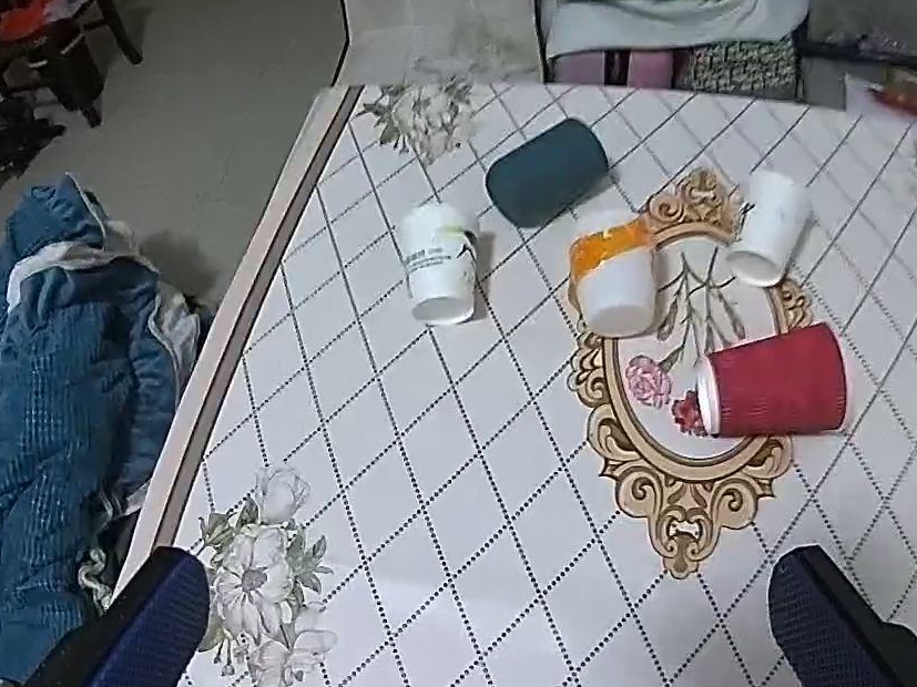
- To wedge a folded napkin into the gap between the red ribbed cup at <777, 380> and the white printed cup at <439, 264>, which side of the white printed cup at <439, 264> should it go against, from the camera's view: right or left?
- right
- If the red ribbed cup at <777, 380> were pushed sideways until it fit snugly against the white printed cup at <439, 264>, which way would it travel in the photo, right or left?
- left
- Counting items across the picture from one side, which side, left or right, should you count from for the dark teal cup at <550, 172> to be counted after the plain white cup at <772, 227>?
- right
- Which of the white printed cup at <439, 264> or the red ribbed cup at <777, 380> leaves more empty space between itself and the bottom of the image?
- the white printed cup
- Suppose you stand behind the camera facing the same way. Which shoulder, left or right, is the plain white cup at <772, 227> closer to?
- right
